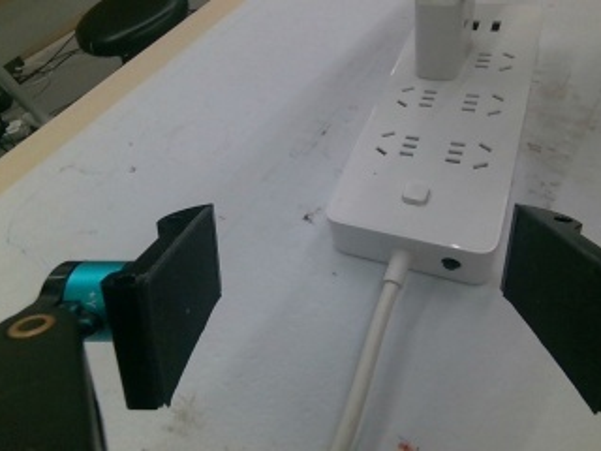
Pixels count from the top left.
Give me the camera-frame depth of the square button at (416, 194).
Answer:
20.2 cm
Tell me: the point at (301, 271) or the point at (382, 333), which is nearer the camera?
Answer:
The point at (382, 333)
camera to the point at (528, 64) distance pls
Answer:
24.3 cm
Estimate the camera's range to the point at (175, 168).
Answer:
31.0 cm
